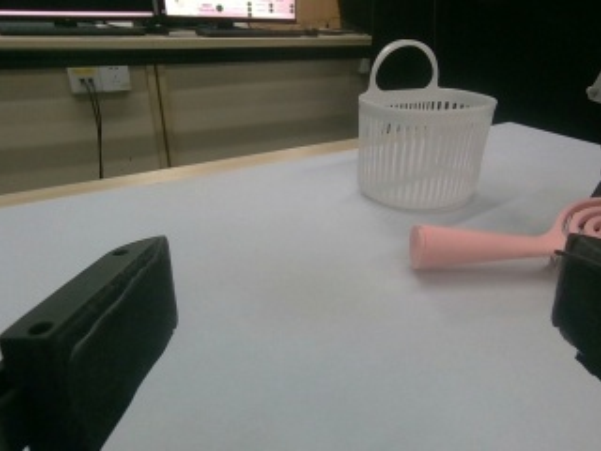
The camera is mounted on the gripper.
Suppose a camera move to centre the white basket near (423,126) is too large. Which side of centre will the white basket near (423,126) end up on, right or left? Answer in JSON.
=> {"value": "left"}
If this photo were printed and then turned round through a full circle, which side would the white basket near (423,126) be on, right or left? Answer in JSON.
=> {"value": "right"}
